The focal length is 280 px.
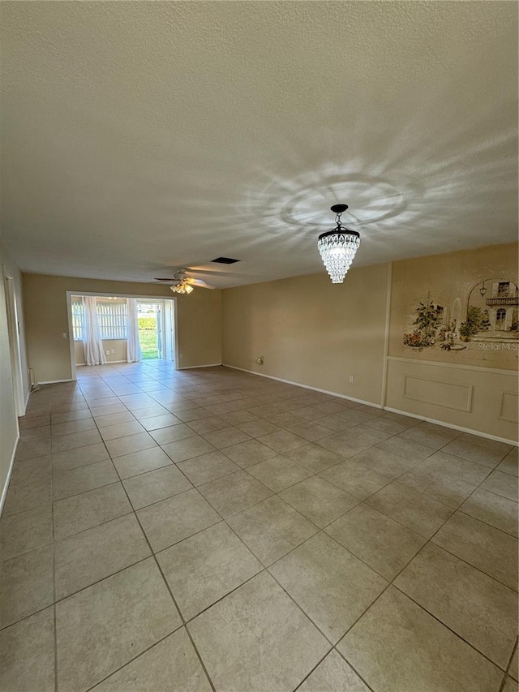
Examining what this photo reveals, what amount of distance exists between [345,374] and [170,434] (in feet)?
10.7

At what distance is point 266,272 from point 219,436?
333cm

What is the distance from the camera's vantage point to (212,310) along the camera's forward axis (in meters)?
8.32

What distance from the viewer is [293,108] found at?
3.98 ft

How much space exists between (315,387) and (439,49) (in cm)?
526

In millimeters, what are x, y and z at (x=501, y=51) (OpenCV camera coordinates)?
(835, -1016, 957)

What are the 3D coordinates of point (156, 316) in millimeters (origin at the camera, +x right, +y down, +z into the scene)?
(-3625, -1032, 9797)

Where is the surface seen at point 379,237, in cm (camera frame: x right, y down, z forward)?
(134, -121, 309)

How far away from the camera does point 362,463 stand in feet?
9.61

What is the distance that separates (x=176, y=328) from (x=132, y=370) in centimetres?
167

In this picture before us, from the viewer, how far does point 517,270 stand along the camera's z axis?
127 inches

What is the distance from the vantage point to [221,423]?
4031 millimetres

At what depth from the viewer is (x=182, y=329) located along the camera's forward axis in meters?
7.85

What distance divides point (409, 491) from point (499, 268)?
286cm

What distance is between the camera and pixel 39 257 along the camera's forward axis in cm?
423

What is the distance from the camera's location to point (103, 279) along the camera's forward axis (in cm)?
655

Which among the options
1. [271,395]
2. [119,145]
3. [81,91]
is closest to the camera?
[81,91]

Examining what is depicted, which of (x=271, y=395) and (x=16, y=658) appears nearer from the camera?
(x=16, y=658)

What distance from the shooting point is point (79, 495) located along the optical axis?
7.78 ft

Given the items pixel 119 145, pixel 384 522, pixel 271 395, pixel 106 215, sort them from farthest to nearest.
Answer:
1. pixel 271 395
2. pixel 106 215
3. pixel 384 522
4. pixel 119 145

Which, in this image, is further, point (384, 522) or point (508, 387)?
point (508, 387)

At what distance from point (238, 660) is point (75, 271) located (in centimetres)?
625

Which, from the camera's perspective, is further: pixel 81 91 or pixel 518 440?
pixel 518 440
